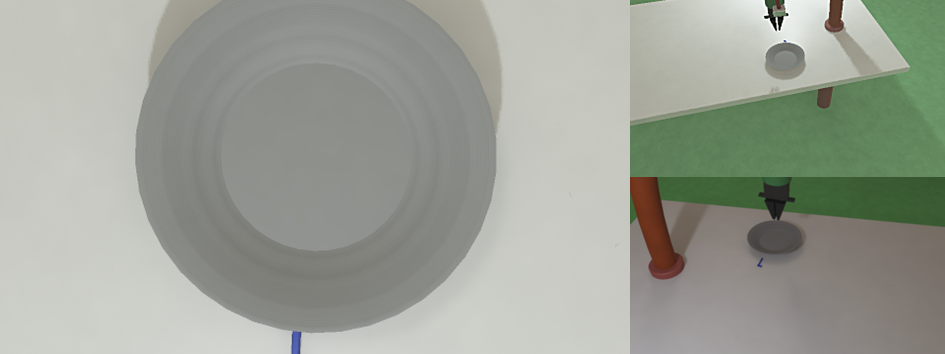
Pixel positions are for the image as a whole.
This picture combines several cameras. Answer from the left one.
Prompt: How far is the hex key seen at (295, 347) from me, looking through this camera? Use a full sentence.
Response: In this image, the depth of the hex key seen at (295, 347) is roughly 26.7 cm.

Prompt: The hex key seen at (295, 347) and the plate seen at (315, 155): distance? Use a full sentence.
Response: A straight line from the hex key seen at (295, 347) to the plate seen at (315, 155) would be 10.2 cm long.

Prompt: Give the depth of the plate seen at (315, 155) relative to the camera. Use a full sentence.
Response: The plate seen at (315, 155) appears at a camera distance of 24.7 cm.

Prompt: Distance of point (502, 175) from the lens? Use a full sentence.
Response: Along the camera's viewing axis, point (502, 175) is 24.8 cm out.

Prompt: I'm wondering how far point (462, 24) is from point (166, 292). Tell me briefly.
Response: Straight-line distance, point (166, 292) to point (462, 24): 20.0 cm.

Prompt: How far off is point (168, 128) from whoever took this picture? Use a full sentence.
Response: From where the picture was taken, point (168, 128) is about 23.6 cm away.

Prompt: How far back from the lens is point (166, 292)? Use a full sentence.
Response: Seen from the camera, point (166, 292) lies at a depth of 26.9 cm.

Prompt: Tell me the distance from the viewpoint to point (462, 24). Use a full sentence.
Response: Along the camera's viewing axis, point (462, 24) is 23.5 cm out.

